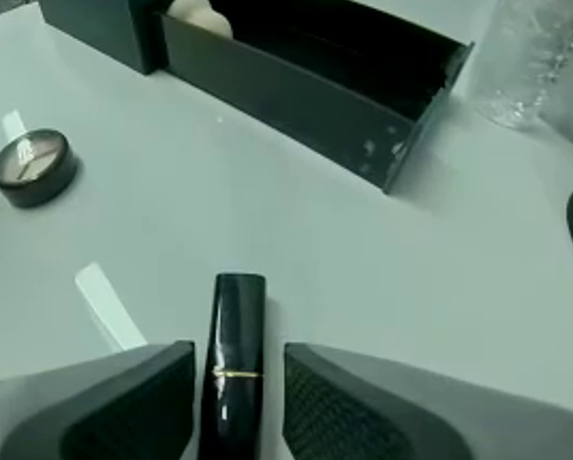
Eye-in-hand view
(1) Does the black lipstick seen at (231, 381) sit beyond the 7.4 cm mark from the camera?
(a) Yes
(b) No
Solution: a
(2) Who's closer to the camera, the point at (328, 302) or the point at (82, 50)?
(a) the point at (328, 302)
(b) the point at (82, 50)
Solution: a
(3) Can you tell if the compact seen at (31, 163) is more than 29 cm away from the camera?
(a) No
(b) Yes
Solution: a
